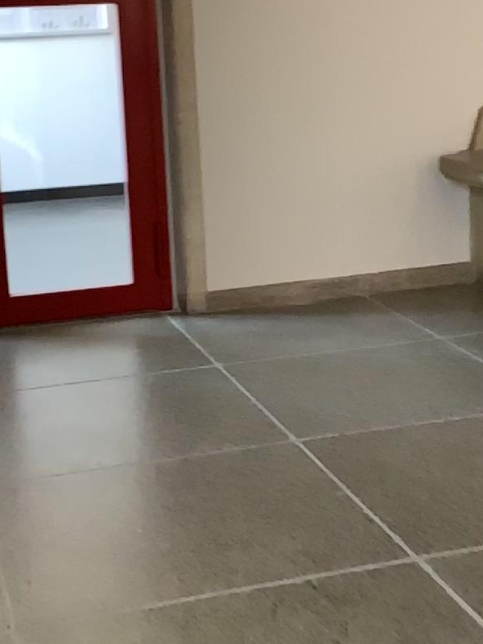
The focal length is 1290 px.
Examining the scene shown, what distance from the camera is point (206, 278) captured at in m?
4.24

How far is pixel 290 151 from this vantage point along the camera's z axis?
14.0 ft

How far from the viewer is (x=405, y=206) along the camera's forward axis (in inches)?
174

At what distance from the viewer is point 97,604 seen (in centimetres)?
222

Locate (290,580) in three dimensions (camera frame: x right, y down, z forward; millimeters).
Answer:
(86, 449, 2276)

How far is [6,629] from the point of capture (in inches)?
84.6

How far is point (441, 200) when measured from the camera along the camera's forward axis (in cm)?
446

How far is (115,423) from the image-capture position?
3149 millimetres

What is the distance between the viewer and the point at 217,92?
4.14m

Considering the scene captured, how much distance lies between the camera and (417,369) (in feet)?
11.4
